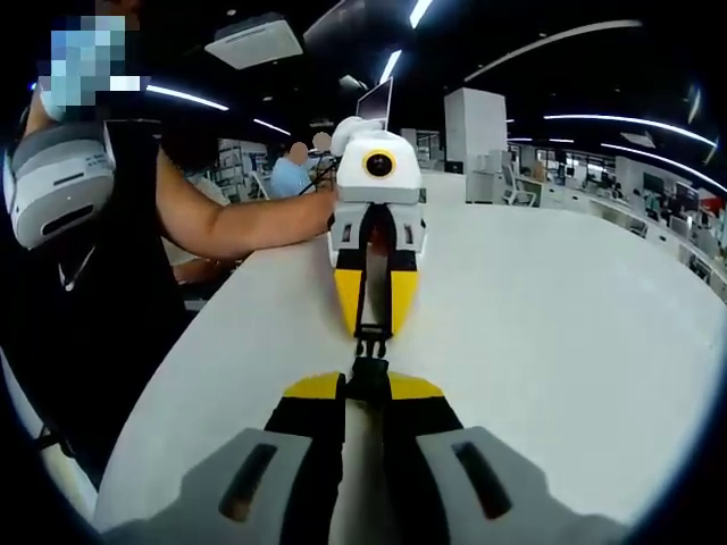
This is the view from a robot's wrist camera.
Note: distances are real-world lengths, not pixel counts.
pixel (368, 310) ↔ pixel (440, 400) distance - 121 millimetres
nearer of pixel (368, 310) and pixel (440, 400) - Pixel (440, 400)
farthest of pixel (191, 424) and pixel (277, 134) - Pixel (277, 134)
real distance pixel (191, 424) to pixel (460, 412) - 155 millimetres
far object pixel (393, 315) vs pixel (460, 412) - Pixel (393, 315)
